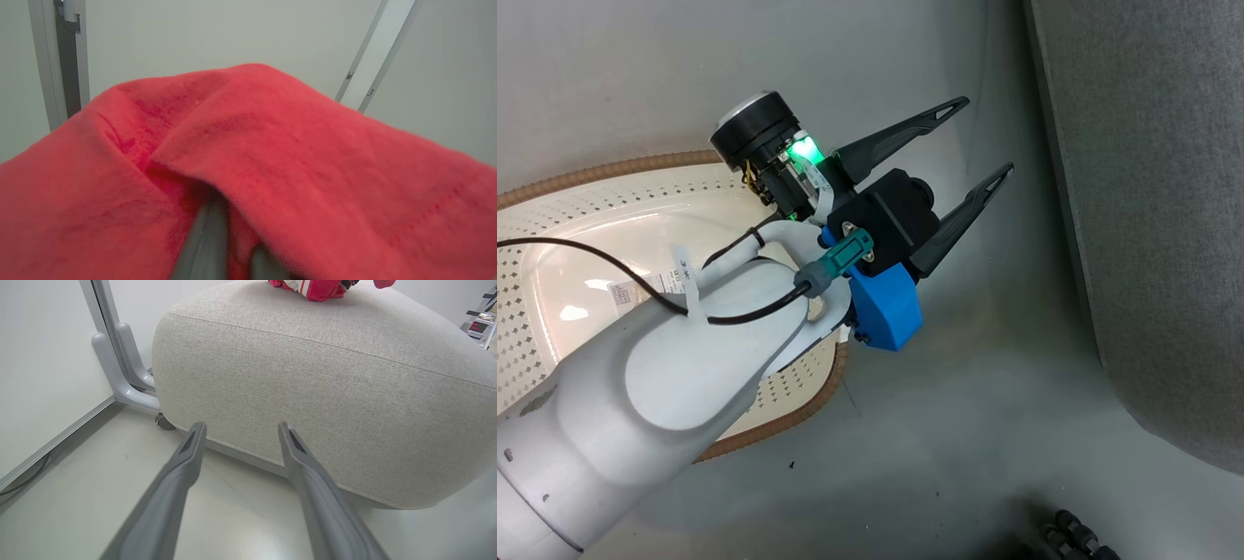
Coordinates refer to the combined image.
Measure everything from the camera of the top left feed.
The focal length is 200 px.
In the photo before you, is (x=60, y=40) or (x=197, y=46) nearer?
(x=60, y=40)

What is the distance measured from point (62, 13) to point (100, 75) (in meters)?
0.12

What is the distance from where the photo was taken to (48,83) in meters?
0.37

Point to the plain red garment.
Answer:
(267, 150)

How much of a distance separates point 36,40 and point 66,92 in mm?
107

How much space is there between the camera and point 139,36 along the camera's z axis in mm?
429

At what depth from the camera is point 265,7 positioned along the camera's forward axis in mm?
594

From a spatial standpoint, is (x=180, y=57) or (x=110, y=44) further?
(x=180, y=57)

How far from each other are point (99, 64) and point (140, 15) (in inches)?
5.34

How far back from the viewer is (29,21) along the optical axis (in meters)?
0.31

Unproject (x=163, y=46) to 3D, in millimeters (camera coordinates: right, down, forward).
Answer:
(-204, -225, 472)

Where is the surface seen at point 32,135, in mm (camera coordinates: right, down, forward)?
(-455, -9, 389)

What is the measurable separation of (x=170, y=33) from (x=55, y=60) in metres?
0.24

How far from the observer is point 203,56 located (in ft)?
1.81

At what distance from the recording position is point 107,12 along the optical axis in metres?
0.37

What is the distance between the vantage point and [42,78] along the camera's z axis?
0.36 metres

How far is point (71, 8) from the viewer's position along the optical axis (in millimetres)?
335

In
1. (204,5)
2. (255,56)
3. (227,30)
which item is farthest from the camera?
(255,56)
